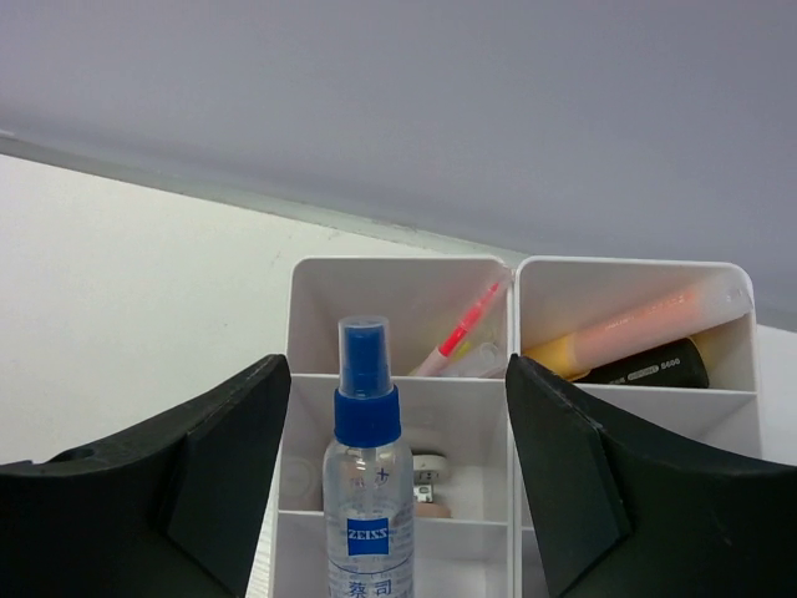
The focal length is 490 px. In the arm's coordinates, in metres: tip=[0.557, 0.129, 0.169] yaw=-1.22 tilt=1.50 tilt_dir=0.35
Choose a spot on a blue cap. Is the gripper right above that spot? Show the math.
Blue cap: pixel (366, 395)
Spot straight below the gripper: (396, 388)
Offset right in the picture ~ -0.010 m
Offset up in the picture ~ -0.003 m
Picture right, in the arm's axes = (cos(yaw), sin(yaw)) = (cos(-1.22), sin(-1.22)) = (0.344, -0.939)
Picture up, in the arm's axes = (-sin(yaw), cos(yaw)) = (0.939, 0.344)
Move = offset right * picture right + offset up * picture up = -0.010 * (0.344, -0.939) + (-0.003) * (0.939, 0.344) = (-0.006, 0.008) m
Goal = tip + move = (0.557, 0.129) + (-0.006, 0.008) = (0.551, 0.137) m
Length of the move = sqrt((-0.006)**2 + 0.008**2) = 0.010 m
Lined up (within 0.02 m)? 0.010 < 0.02, so yes
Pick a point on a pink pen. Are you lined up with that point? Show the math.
Pink pen: pixel (441, 354)
Spot straight below the gripper: (396, 388)
Offset right in the picture ~ 0.018 m
Offset up in the picture ~ 0.043 m
Picture right, in the arm's axes = (cos(yaw), sin(yaw)) = (cos(-1.22), sin(-1.22)) = (0.344, -0.939)
Picture up, in the arm's axes = (-sin(yaw), cos(yaw)) = (0.939, 0.344)
Move = offset right * picture right + offset up * picture up = 0.018 * (0.344, -0.939) + 0.043 * (0.939, 0.344) = (0.047, -0.002) m
Goal = tip + move = (0.557, 0.129) + (0.047, -0.002) = (0.604, 0.127) m
Length of the move = sqrt(0.047**2 + (-0.002)**2) = 0.047 m
Lined up (within 0.02 m)? 0.047 >= 0.02, so no
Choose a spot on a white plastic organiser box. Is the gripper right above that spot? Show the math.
White plastic organiser box: pixel (480, 553)
Spot straight below the gripper: (396, 388)
Offset right in the picture ~ 0.034 m
Offset up in the picture ~ -0.032 m
Picture right, in the arm's axes = (cos(yaw), sin(yaw)) = (cos(-1.22), sin(-1.22)) = (0.344, -0.939)
Picture up, in the arm's axes = (-sin(yaw), cos(yaw)) = (0.939, 0.344)
Move = offset right * picture right + offset up * picture up = 0.034 * (0.344, -0.939) + (-0.032) * (0.939, 0.344) = (-0.018, -0.043) m
Goal = tip + move = (0.557, 0.129) + (-0.018, -0.043) = (0.539, 0.086) m
Length of the move = sqrt((-0.018)**2 + (-0.043)**2) = 0.047 m
Lined up (within 0.02 m)? 0.047 >= 0.02, so no
